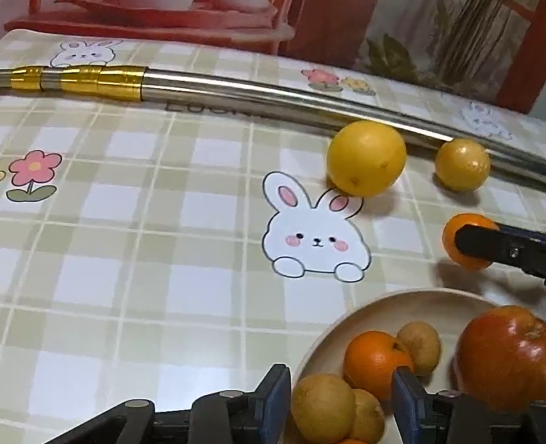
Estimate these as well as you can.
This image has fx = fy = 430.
Q1. Could you estimate how far the plate seen at (393, 307) is from the camera (m)?
A1. 0.21m

Q2. From the viewpoint of this shot, is point (360, 211) under 0.6m away? Reply YES or NO.
A2. YES

Q3. Compare point (538, 205) with point (76, 340): which one is closer to the camera?
A3. Point (76, 340)

